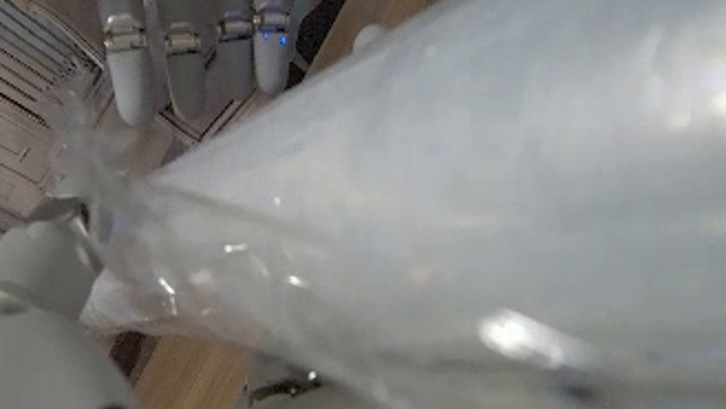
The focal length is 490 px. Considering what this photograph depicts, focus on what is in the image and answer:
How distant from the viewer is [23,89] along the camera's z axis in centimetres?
48.2

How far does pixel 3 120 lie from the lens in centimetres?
46.7

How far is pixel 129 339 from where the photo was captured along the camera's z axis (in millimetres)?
513

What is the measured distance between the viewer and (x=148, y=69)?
192mm

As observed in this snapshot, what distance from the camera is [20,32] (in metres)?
0.495
